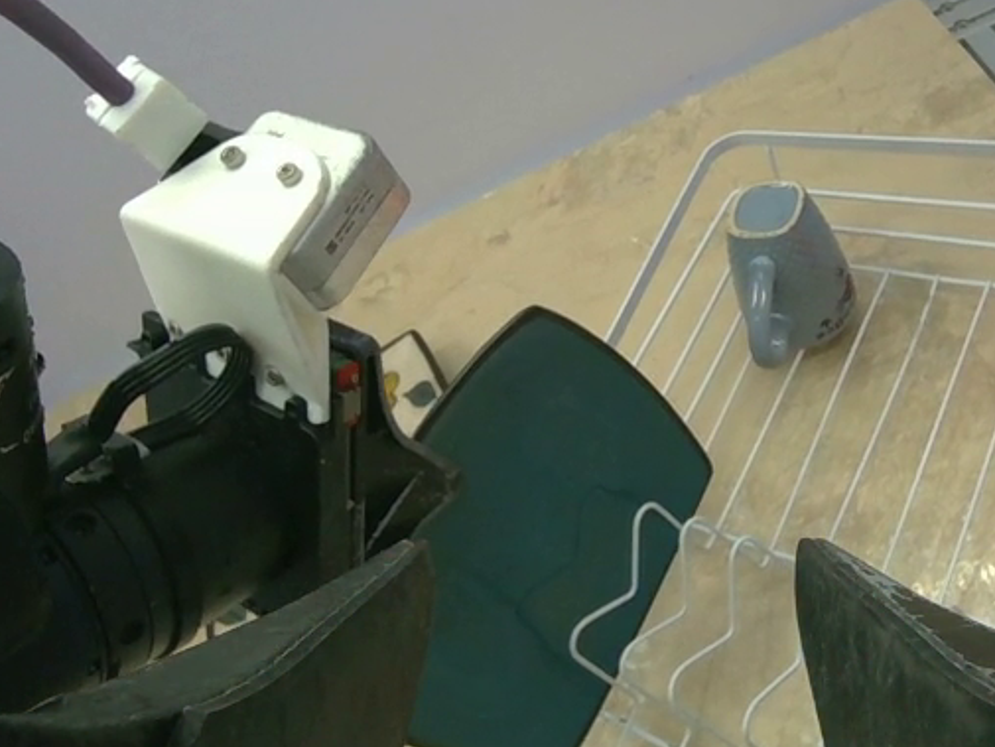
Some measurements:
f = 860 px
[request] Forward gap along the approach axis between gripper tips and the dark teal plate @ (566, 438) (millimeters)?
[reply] Along the tool axis, the dark teal plate sits beyond the tool tip by 180 mm.
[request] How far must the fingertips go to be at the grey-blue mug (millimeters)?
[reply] Distance from the fingertips to the grey-blue mug: 343 mm.
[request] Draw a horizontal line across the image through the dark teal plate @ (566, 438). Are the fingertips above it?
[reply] No.
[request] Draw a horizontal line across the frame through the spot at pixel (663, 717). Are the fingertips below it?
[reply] No.
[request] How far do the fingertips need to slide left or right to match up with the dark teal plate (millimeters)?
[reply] With respect to the gripper tips, the lateral displacement of the dark teal plate is 20 mm left.
